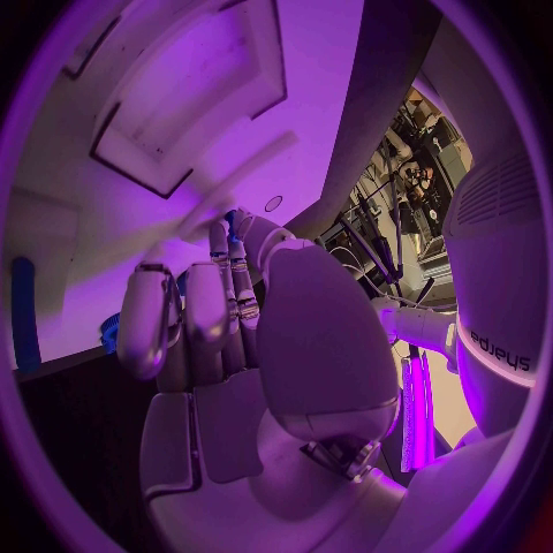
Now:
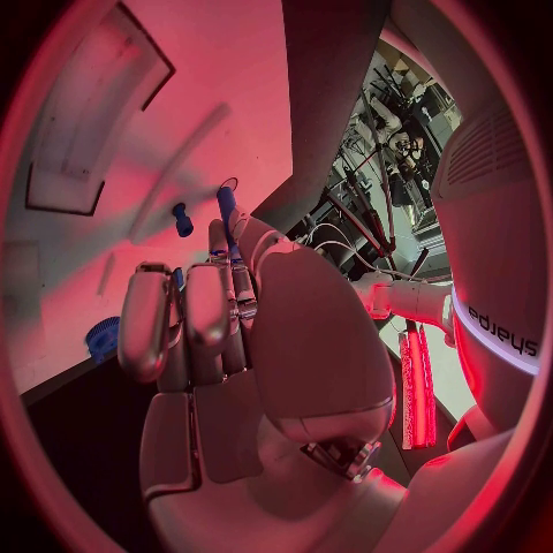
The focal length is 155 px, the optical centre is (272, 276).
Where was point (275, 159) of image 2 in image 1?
[312, 184]
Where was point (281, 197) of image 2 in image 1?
[305, 218]
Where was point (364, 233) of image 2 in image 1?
[373, 258]
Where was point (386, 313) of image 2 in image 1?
[392, 337]
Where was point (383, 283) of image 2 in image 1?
[391, 309]
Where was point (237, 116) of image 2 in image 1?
[298, 145]
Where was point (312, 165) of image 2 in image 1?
[336, 191]
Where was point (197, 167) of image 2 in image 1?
[257, 181]
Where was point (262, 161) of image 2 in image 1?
[302, 185]
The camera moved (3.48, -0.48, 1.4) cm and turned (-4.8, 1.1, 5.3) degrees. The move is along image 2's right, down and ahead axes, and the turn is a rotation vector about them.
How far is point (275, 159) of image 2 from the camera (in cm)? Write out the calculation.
In image 1: (312, 184)
Lens distortion: too large to triangulate
Depth by eye ≈ 16.3 cm
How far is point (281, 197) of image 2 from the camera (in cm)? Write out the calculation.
In image 1: (305, 218)
Lens distortion: too large to triangulate
Depth by eye ≈ 28.4 cm
